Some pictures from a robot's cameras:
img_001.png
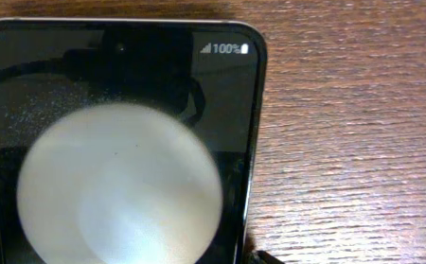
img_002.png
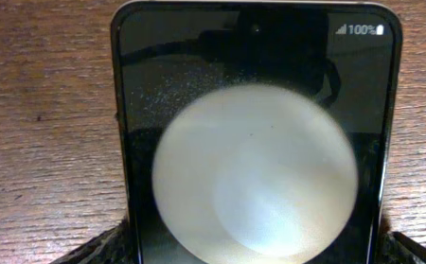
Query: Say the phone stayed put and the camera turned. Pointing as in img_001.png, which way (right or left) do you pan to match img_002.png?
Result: Left.
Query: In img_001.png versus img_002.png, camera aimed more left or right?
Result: Right.
